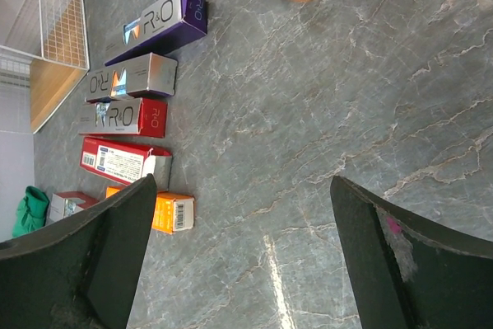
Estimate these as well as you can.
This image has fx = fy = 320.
Query: Drag the red carton located at (123, 162) horizontally toward the nearest side edge of the frame. Which of its sides is at the back, left or right?
A. right B. left
Result: A
Query: In normalised coordinates running from -1 at the right edge to +1 at the left edge, is the red carton located at (123, 162)'s horizontal coordinate positive or negative?
A. positive B. negative
Result: A
